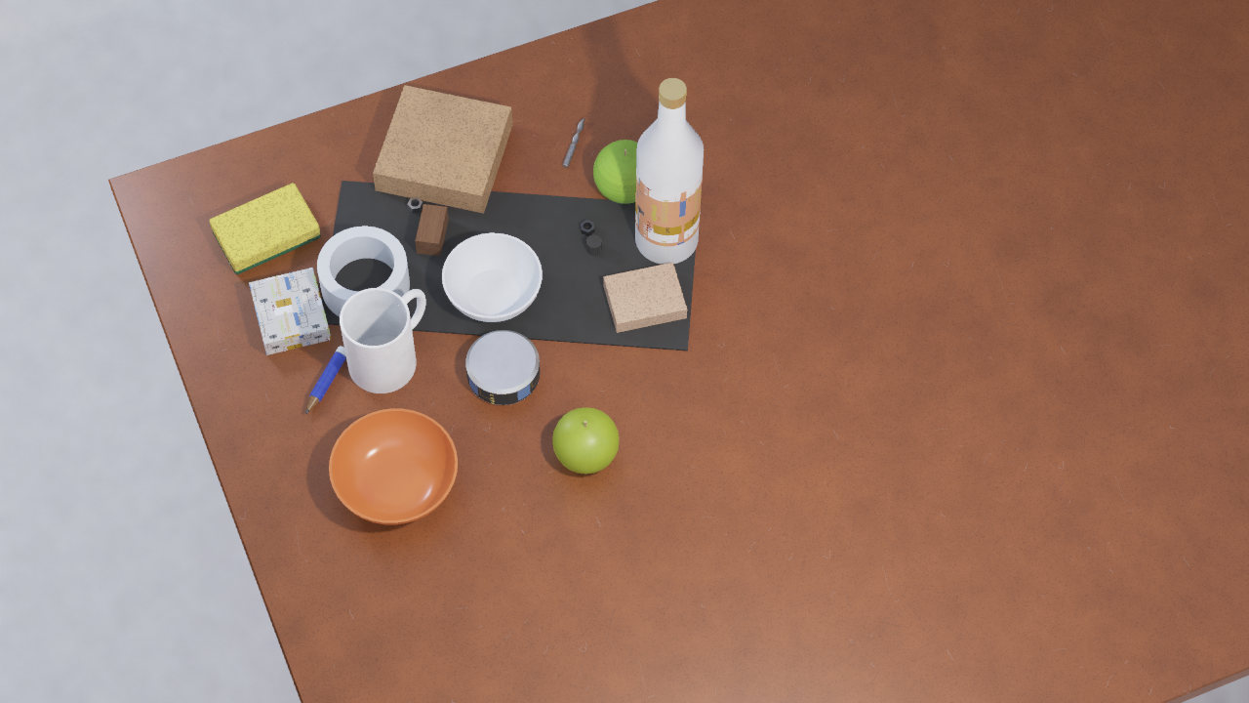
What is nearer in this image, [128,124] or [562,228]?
[562,228]

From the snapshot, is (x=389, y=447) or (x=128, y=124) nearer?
(x=389, y=447)

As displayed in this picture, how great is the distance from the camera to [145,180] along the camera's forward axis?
2.913 meters

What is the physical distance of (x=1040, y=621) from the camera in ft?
8.626

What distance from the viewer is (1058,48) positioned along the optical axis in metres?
3.022

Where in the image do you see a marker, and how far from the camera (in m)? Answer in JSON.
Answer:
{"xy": [326, 378], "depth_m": 2.760}

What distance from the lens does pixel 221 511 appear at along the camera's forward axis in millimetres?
3553

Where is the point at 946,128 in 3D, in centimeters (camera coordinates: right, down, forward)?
(39.9, -27.6, 295.9)

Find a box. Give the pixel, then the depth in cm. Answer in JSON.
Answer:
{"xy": [645, 297], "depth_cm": 280.5}

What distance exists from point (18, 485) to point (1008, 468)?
62.67 inches

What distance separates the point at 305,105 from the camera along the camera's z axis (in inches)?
154.43

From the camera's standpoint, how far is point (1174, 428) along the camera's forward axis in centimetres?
275.1

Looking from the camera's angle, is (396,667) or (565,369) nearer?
(396,667)

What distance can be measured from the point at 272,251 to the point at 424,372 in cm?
24.3

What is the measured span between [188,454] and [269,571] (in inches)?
38.85

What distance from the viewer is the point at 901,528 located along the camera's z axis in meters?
2.685

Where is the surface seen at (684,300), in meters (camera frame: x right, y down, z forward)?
(0.071, -0.060, 2.804)

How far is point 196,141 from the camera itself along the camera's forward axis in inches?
153.00

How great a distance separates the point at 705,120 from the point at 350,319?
0.534 metres
